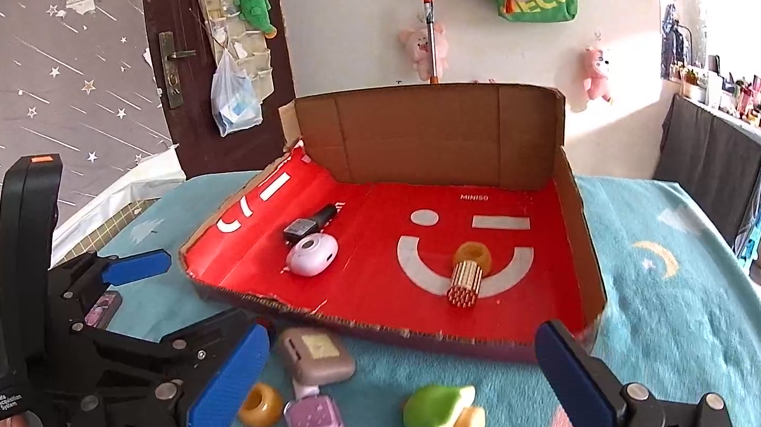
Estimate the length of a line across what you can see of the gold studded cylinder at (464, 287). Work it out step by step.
Actual size ≈ 4.0 cm
Endpoints: (459, 307), (471, 260)
Size in the image = sqrt((471 - 459)^2 + (307 - 260)^2) = 49 px
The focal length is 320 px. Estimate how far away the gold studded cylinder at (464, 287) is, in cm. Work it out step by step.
Distance from the camera = focal length * actual size / size in the image = 320 * 4.0 / 49 = 26.1 cm
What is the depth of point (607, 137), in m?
1.23
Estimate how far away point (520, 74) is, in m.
1.19
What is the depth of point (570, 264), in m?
0.25
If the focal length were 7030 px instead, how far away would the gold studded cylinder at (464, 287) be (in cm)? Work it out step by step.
Distance from the camera = focal length * actual size / size in the image = 7030 * 4.0 / 49 = 573.9 cm
